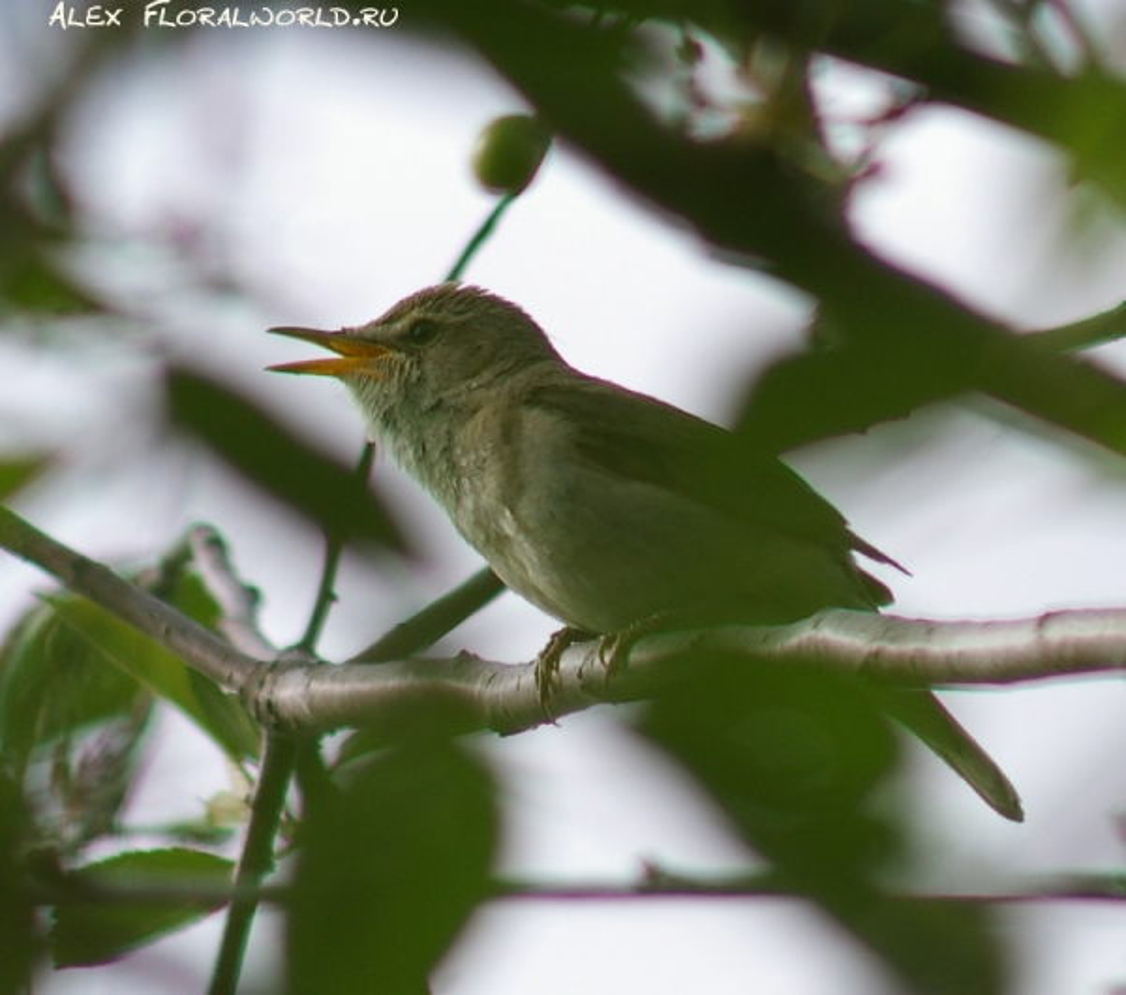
Out of point (441, 849) and the bird located at (608, 490), which one is the farther away?
the bird located at (608, 490)

Could you check if point (496, 348) is closer to the camera than 24 cm?
no

Give the depth of point (1068, 648) relative to the camera.
about 17.2 cm

